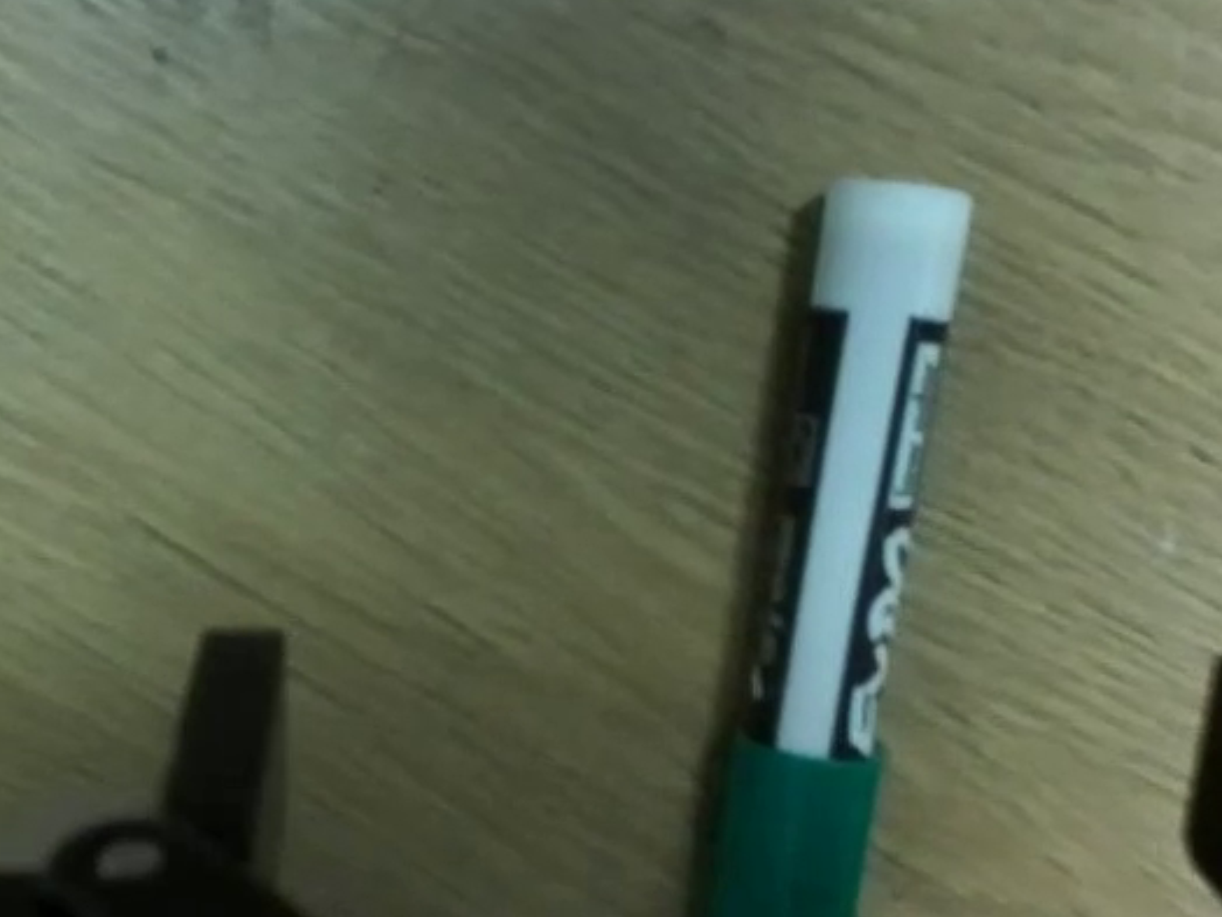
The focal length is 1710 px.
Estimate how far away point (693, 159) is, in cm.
23.6
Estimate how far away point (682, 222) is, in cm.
23.8
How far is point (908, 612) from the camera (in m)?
0.252
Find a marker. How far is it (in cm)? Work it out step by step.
Location: (803, 761)
Endpoints: (762, 613), (893, 636)
Size in the image = √((893 - 762)² + (636 - 613)²) = 133 px
True size ≈ 1.8 cm
Depth = focal length × true size / size in the image = 1710 × 1.8 / 133 = 23.1 cm
